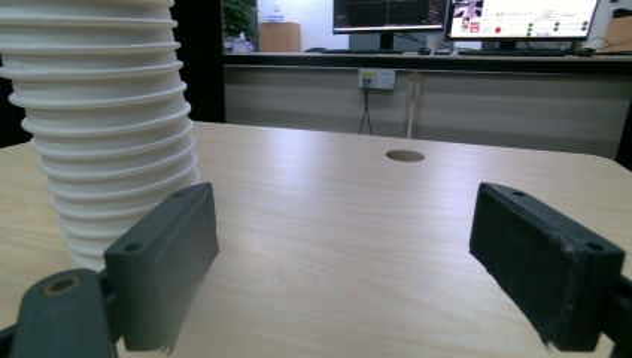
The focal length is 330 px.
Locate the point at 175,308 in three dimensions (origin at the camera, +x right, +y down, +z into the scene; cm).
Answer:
(-3.1, 2.9, 7.2)

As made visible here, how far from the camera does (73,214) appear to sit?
17.8 cm

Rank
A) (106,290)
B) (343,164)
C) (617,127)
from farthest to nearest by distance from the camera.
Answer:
(617,127) → (343,164) → (106,290)

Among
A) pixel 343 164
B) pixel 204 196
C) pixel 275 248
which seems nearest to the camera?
pixel 204 196

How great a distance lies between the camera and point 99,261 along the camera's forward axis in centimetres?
18.8

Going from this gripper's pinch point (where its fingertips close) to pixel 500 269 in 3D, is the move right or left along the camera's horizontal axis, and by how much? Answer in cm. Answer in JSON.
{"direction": "right", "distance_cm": 4.0}

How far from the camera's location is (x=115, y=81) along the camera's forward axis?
15.9cm

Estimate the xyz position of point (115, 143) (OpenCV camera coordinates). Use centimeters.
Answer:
(-10.4, -1.8, 16.8)

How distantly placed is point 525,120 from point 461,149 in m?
1.224

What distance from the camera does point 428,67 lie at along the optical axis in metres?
1.449

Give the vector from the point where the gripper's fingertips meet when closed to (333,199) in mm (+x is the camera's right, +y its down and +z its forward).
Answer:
(8, 13, 197)

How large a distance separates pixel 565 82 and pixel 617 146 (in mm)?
357

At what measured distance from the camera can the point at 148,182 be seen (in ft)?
0.602

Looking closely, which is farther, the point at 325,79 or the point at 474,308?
the point at 325,79

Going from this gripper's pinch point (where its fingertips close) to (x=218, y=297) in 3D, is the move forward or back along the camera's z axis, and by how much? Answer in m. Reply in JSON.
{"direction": "forward", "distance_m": 0.078}

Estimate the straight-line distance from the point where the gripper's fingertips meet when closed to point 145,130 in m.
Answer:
0.123

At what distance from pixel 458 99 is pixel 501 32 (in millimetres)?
460

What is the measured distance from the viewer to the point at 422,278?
20.6 cm

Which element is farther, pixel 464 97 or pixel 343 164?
pixel 464 97

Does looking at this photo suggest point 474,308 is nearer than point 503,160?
Yes

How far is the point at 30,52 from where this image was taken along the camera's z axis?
14.4 centimetres

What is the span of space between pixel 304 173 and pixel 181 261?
11.73 inches

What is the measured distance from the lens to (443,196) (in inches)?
12.47

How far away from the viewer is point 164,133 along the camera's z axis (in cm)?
18.4

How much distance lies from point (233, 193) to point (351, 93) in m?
1.384

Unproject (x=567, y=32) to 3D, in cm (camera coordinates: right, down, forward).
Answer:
(115.7, -67.3, 147.9)

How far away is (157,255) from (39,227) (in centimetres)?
27.7
